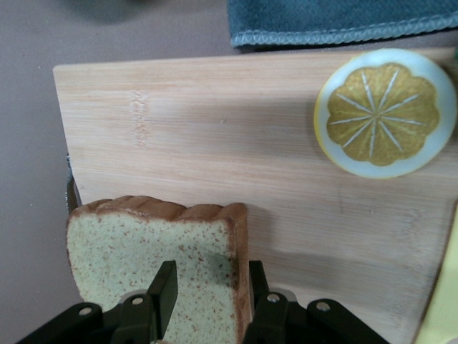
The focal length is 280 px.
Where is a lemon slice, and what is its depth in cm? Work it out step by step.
Location: (385, 109)
Opposite edges: (385, 49), (385, 178)
Size in the image = 178 - 49 = 129 px
True size ≈ 5.8 cm
Depth = focal length · true size / size in the image = 280 · 5.8 / 129 = 12.6 cm
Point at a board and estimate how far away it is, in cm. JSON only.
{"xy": [188, 132], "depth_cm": 16.7}
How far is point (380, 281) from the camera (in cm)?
15.2
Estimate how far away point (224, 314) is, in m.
0.18
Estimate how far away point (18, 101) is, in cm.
22.3
